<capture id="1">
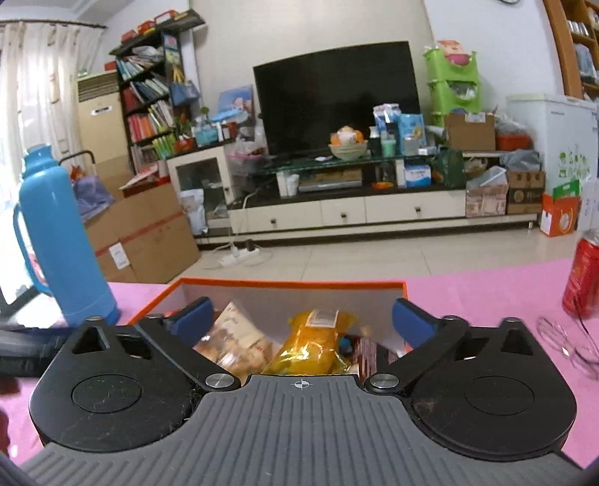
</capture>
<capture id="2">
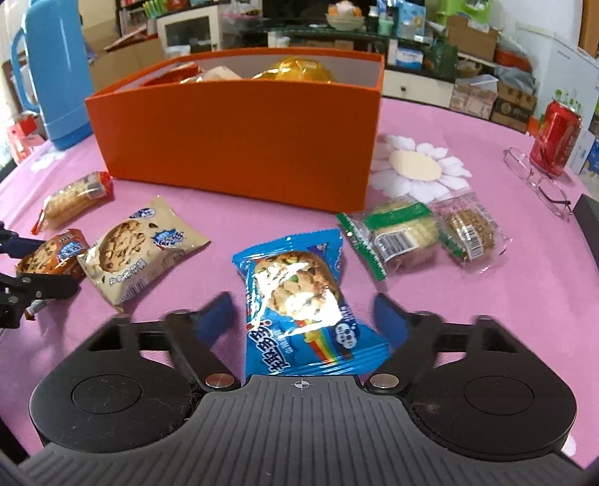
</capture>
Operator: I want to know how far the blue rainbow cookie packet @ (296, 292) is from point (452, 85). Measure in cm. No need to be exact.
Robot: 158 centimeters
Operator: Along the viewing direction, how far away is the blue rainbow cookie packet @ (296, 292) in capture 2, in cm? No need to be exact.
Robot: 13 centimeters
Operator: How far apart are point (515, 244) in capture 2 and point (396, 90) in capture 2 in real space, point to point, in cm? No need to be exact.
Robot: 140 centimeters
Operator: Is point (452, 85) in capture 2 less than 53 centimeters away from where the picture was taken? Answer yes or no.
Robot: no
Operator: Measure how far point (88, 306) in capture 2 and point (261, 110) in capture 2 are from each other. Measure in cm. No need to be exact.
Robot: 19 centimeters
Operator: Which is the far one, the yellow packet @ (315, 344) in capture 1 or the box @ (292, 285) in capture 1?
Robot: the box
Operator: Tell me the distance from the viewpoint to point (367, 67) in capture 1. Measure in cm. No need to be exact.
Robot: 144 centimeters
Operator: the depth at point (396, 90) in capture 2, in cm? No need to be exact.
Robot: 132 centimeters
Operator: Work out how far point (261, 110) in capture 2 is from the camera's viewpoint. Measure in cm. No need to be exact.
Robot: 17 centimeters
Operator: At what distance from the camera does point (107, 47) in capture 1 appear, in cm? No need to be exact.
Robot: 185 centimeters
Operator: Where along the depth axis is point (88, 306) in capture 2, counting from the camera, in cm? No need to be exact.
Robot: 15 centimeters
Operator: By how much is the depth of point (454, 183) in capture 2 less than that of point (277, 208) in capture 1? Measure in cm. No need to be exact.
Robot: 131 centimeters
